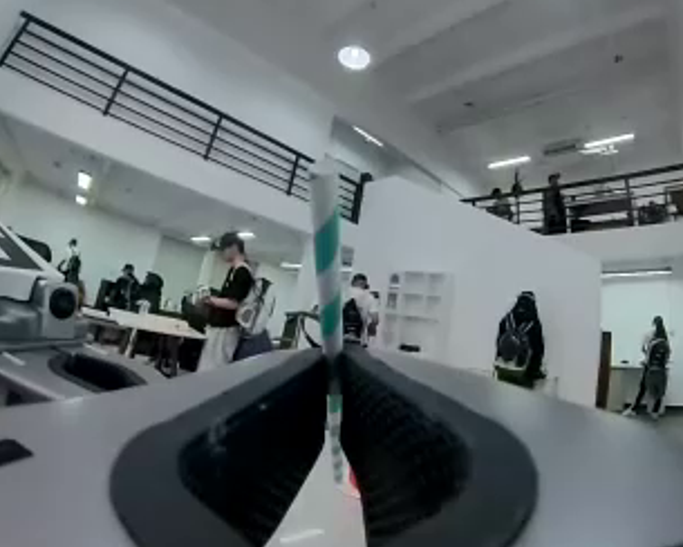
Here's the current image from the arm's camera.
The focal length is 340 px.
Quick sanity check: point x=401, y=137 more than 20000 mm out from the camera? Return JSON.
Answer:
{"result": false}
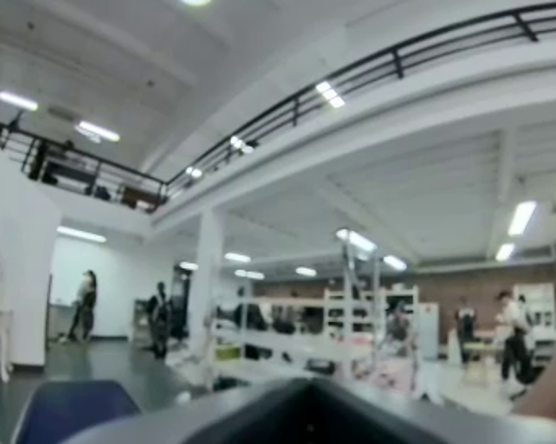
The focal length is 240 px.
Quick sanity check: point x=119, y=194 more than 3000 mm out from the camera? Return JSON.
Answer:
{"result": true}
